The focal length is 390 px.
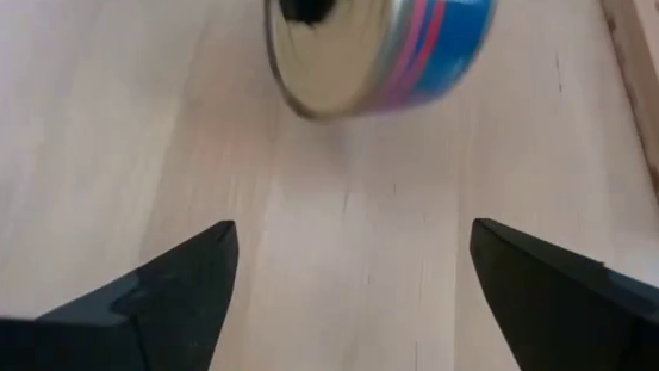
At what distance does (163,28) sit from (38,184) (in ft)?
0.302

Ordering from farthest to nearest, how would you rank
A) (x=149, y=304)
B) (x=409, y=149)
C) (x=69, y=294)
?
(x=409, y=149), (x=69, y=294), (x=149, y=304)

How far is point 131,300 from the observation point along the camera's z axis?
6.2 centimetres

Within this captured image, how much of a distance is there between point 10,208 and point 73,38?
8.2 cm

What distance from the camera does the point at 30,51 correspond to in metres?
0.169

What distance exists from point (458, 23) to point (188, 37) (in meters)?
0.136

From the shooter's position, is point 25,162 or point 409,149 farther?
point 409,149

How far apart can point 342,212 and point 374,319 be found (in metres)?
0.049

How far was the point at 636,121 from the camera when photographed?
9.59 inches

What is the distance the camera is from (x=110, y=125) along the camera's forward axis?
0.554ft

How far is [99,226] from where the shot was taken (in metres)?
0.157

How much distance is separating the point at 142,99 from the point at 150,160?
0.030m

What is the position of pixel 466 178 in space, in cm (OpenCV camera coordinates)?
(7.2, -0.4, 20.4)

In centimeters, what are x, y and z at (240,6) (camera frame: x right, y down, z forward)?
(-4.7, -9.5, 20.2)

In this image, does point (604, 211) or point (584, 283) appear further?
point (604, 211)

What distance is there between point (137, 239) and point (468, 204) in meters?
0.157

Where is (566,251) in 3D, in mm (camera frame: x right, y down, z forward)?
(52, 14, 86)

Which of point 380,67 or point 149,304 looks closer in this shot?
point 149,304

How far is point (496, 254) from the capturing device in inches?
3.81

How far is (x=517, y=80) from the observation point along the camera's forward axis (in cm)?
23.2

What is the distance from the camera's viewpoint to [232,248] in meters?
0.099

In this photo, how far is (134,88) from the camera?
0.176 metres

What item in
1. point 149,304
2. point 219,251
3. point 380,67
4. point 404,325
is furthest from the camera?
point 404,325
